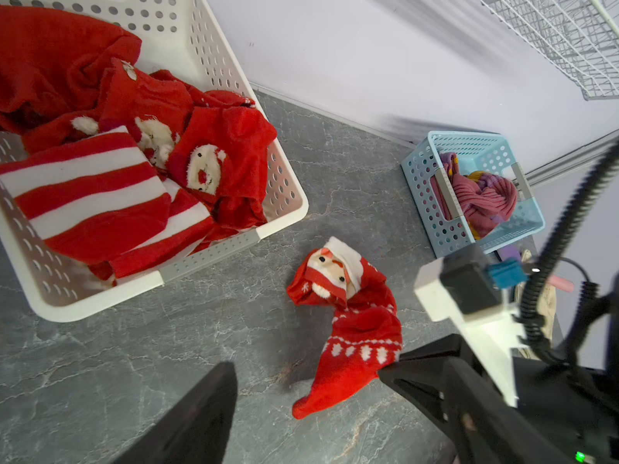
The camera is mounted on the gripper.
<question>Guess how far the surface at (397,70) is from the lens. Use a full sentence.</question>
<answer>Relative to the camera, the surface at (397,70) sits at a depth of 405 millimeters.</answer>
<question>Estimate the true distance between the surface at (442,176) and the surface at (397,70). Use a full sentence.</question>
<answer>As the crow flies, the surface at (442,176) to the surface at (397,70) is 176 millimeters.</answer>
<question>The surface at (442,176) vs the surface at (186,295), which is nearer the lens? Use a full sentence.</question>
<answer>Depth-wise, of the surface at (442,176) and the surface at (186,295), the nearer is the surface at (186,295).</answer>
<question>Who's farther from the camera here, the surface at (128,82) or the surface at (284,447)? Use a full sentence.</question>
<answer>Depth comparison of the surface at (128,82) and the surface at (284,447): the farther is the surface at (284,447).</answer>
<question>What's the camera's distance to the surface at (410,24)? Use a full sentence.</question>
<answer>The surface at (410,24) lies at roughly 343 millimeters from the camera.</answer>
